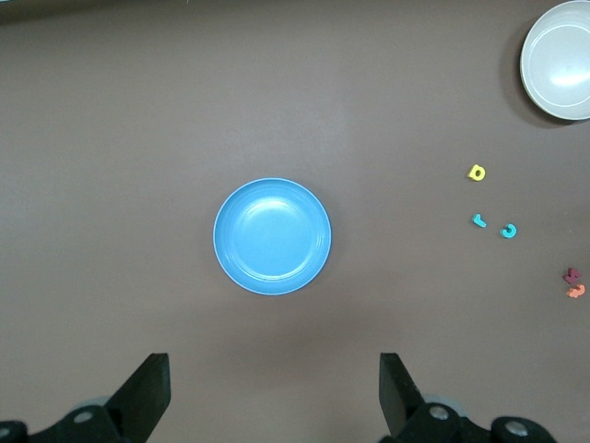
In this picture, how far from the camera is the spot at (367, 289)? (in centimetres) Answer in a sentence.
Seen from the camera, the spot at (367, 289) lies at a depth of 63.7 centimetres.
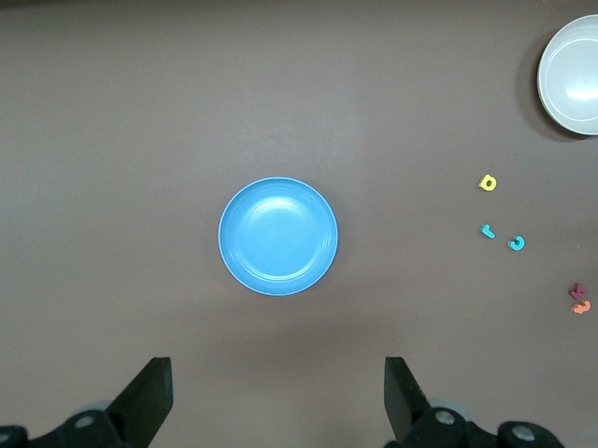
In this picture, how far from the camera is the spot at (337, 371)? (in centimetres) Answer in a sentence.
Seen from the camera, the spot at (337, 371) lies at a depth of 64.5 centimetres.
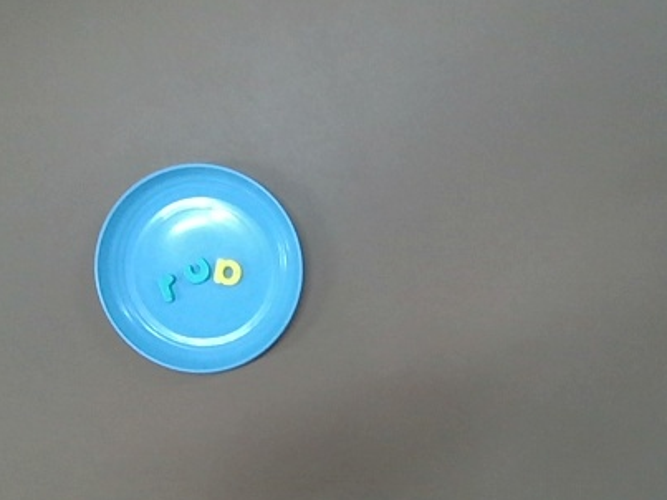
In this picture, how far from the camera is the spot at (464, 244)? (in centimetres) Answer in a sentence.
Seen from the camera, the spot at (464, 244) lies at a depth of 63.0 centimetres.
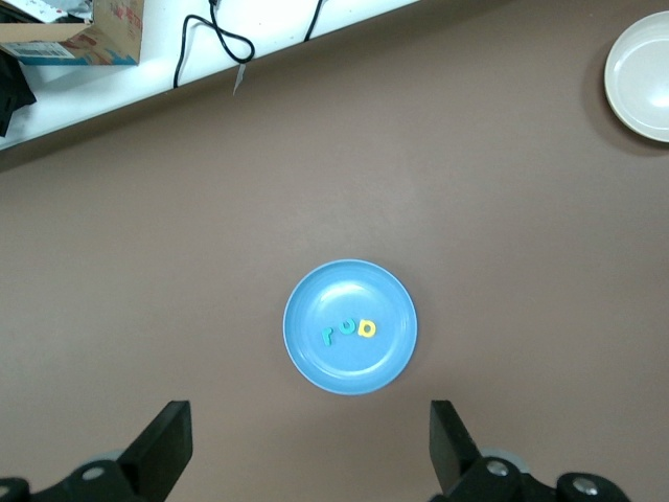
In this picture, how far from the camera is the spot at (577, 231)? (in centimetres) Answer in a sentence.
Seen from the camera, the spot at (577, 231) lies at a depth of 60.0 centimetres.
